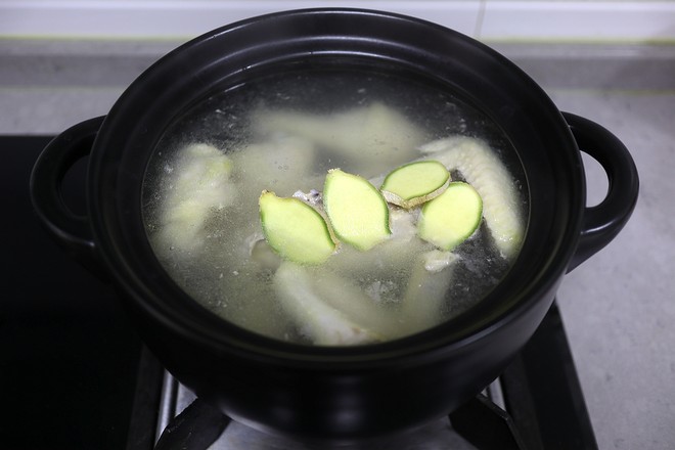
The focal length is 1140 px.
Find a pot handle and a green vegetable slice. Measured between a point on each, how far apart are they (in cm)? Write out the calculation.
Pot handle: at (618, 188), depth ≈ 62.3 cm
Green vegetable slice: at (355, 210), depth ≈ 64.8 cm
Offset in the image plane ≈ 14.3 cm
Depth offset = 64.8 - 62.3 = 2.5 cm
Straight-line distance = sqrt(offset in the image plane^2 + depth offset^2) = sqrt(14.3^2 + 2.5^2) = 14.5 cm
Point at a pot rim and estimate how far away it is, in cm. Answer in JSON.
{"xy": [338, 356], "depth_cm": 54.8}
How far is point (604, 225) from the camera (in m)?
0.606
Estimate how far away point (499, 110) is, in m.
0.683
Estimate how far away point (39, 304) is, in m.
0.787
